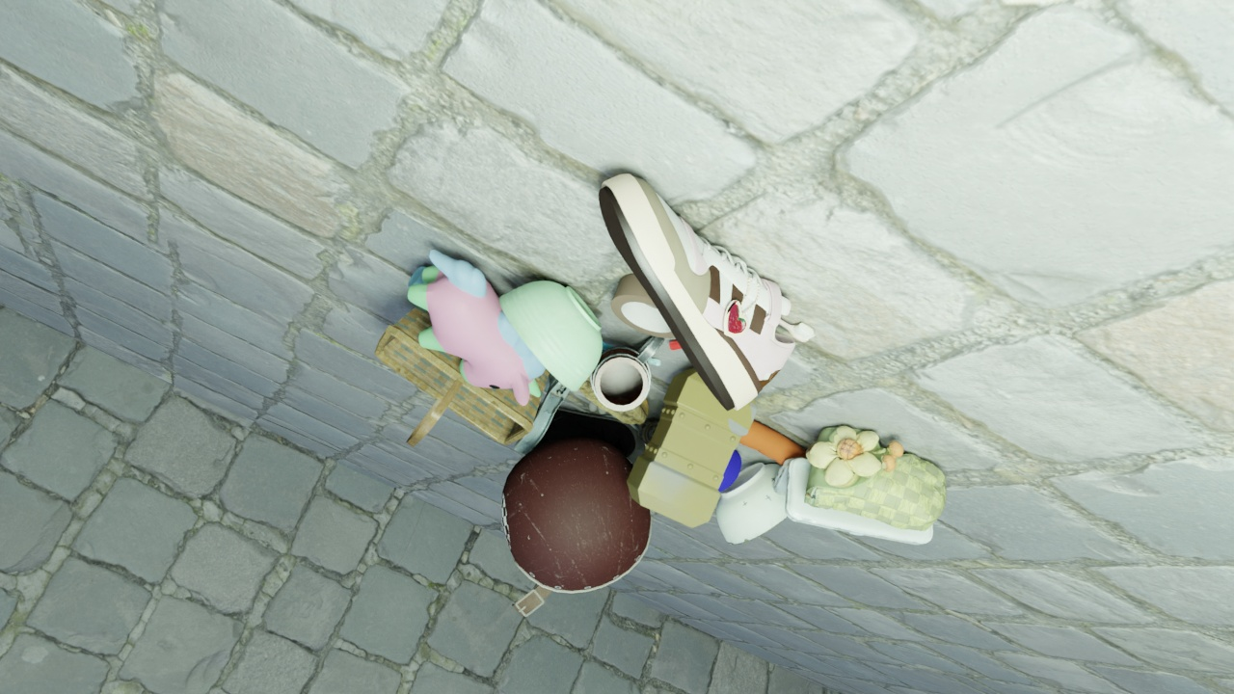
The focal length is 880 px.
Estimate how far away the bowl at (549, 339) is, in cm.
108.4
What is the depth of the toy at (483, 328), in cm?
115.1
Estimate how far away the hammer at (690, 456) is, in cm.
127.4
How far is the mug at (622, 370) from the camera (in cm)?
113.6
